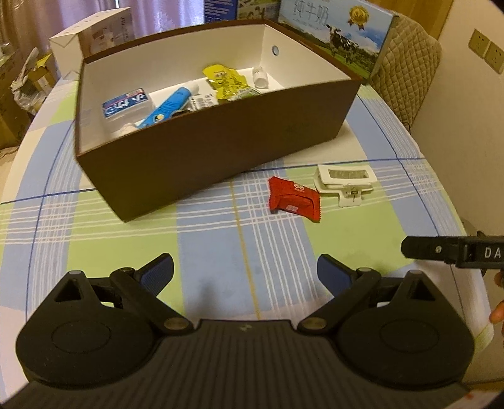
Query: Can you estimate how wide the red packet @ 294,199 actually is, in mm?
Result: 34 millimeters, roughly.
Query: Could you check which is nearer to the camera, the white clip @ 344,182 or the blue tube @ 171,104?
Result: The white clip is nearer.
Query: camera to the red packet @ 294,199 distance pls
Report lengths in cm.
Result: Depth: 26.0 centimeters.
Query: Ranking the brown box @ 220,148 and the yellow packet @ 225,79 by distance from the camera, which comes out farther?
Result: Looks like the yellow packet.
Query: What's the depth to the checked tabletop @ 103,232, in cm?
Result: Somewhere near 23.5 centimeters.
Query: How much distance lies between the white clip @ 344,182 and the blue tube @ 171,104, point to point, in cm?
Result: It comes to 27.0 centimeters.
